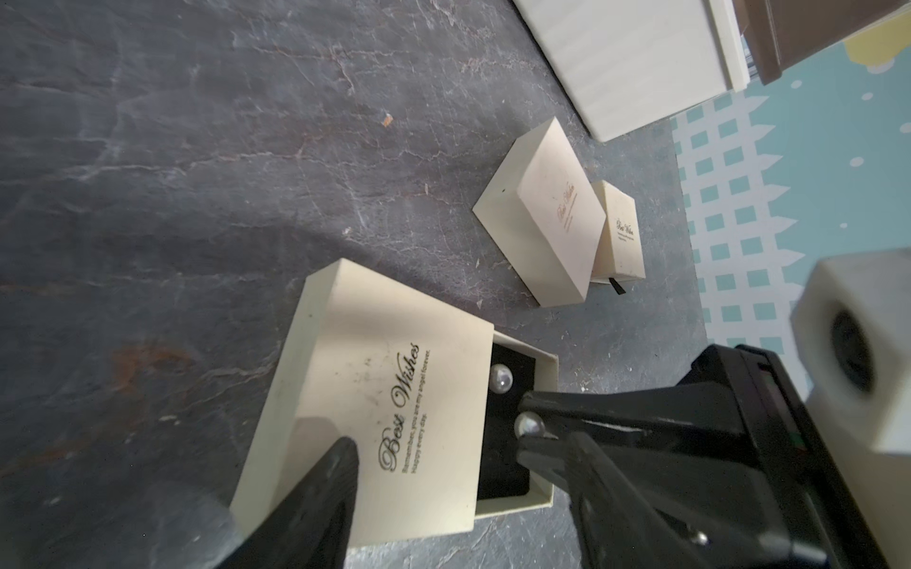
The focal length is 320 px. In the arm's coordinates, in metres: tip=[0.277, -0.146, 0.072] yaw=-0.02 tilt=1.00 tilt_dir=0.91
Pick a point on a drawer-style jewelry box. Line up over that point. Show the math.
Drawer-style jewelry box: pixel (394, 393)
Where the gripper would land: (409, 442)
Offset right in the picture ≈ -0.007 m
Offset up in the picture ≈ 0.016 m
Picture right, in the arm's axes = (cos(yaw), sin(yaw)) = (cos(-0.02), sin(-0.02)) = (1.000, -0.020)
Picture up, in the arm's axes = (-sin(yaw), cos(yaw)) = (0.020, 1.000)
Move = offset right × picture right + offset up × picture up = -0.007 × (1.000, -0.020) + 0.016 × (0.020, 1.000) = (-0.007, 0.016) m
Target = tip + move = (0.277, -0.146) + (-0.007, 0.016) = (0.270, -0.130) m
Distance to move = √((-0.007)² + 0.016²) = 0.017 m
Lined up already (within 0.02 m)? 0.017 < 0.02, so yes
